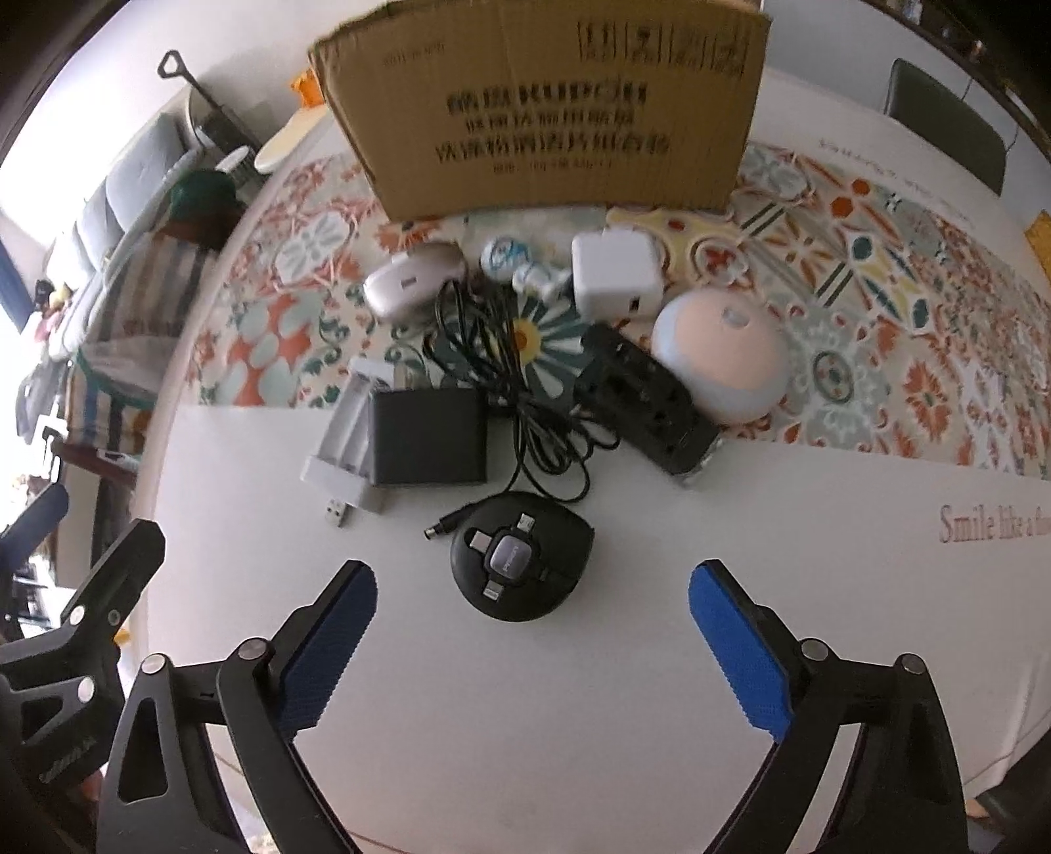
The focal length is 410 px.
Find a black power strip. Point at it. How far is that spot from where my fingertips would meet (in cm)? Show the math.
Where the fingertips would meet: pixel (535, 564), depth ≈ 12.9 cm
Black power strip: pixel (648, 408), depth ≈ 16.3 cm
Ahead = object depth - fingertip depth = 16.3 - 12.9 = 3.4 cm
Right of the fingertips ≈ 4.7 cm
Down from the fingertips ≈ -5.5 cm
Total distance = √(ahead² + right² + down²) = √(3.4² + 4.7² + (-5.5)²) = 8.0 cm
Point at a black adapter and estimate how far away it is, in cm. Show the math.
Pixel: (427, 437)
Edge pixels: (369, 438), (486, 434)
Apparent size = √((486 - 369)² + (438 - 434)²) = 117 px
Real size ≈ 5.1 cm
Depth = focal length × real size / apparent size = 410 × 5.1 / 117 = 17.9 cm
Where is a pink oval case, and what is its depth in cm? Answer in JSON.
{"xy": [411, 280], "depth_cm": 19.6}
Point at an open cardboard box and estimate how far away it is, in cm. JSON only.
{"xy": [552, 112], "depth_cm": 15.7}
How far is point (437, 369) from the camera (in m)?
0.211
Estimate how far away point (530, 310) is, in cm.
21.3
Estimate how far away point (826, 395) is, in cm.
18.0
